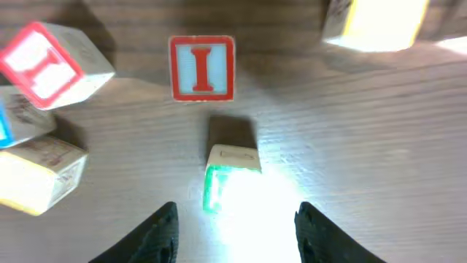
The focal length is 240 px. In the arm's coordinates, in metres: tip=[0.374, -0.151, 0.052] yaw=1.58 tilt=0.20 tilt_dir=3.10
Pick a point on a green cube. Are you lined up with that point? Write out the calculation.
Green cube: at (228, 179)
Spot straight below the gripper: (232, 180)
Error right in the image ≈ -0.002 m
Error up in the image ≈ 0.001 m
Image right, in the arm's axes = (cos(yaw), sin(yaw)) = (cos(1.58), sin(1.58)) = (-0.009, 1.000)
Image up, in the arm's axes = (-sin(yaw), cos(yaw)) = (-1.000, -0.009)
Move = error right * image right + error up * image up = -0.002 * (-0.009, 1.000) + 0.001 * (-1.000, -0.009) = (-0.001, -0.002) m
Goal = tip + move = (0.374, -0.151) + (-0.001, -0.002) = (0.373, -0.153) m
Length of the move = sqrt((-0.001)^2 + (-0.002)^2) = 0.002 m
Lined up (within 0.02 m)? 0.002 < 0.02, so yes
